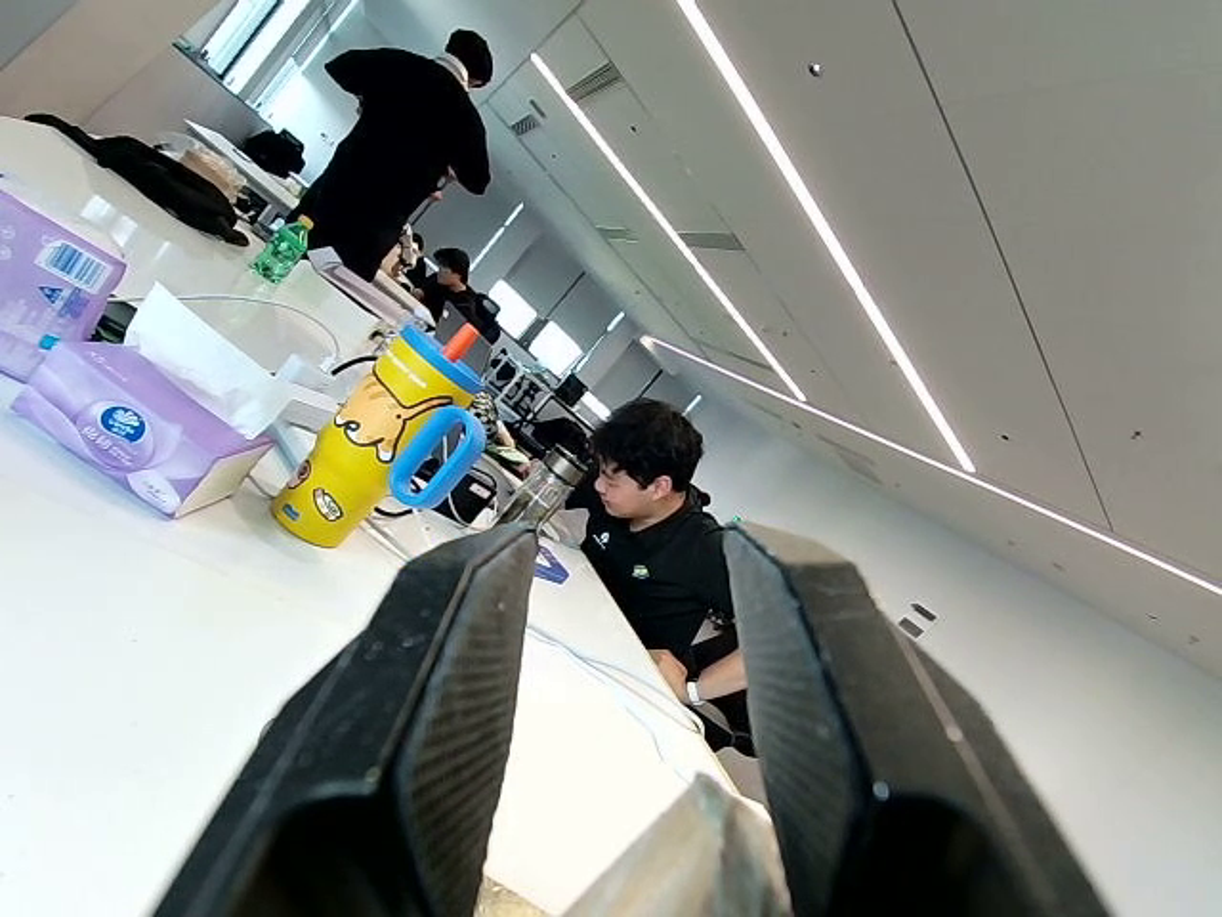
<question>I'm wondering whether the yellow cup is less wide than 50 millimetres.
A) Yes
B) No</question>
<answer>B</answer>
<question>Can you estimate how long the yellow cup is?
A) 88 millimetres
B) 180 millimetres
C) 371 millimetres</question>
<answer>B</answer>
<question>Find the real distance, not the image one, between the purple tissue pack at (x=104, y=402) and the yellow cup at (x=405, y=405).
A) 170 millimetres
B) 100 millimetres
C) 290 millimetres
D) 59 millimetres</question>
<answer>A</answer>
<question>Work out how far the yellow cup is from the camera's viewpoint.
A) 903 millimetres
B) 425 millimetres</question>
<answer>B</answer>
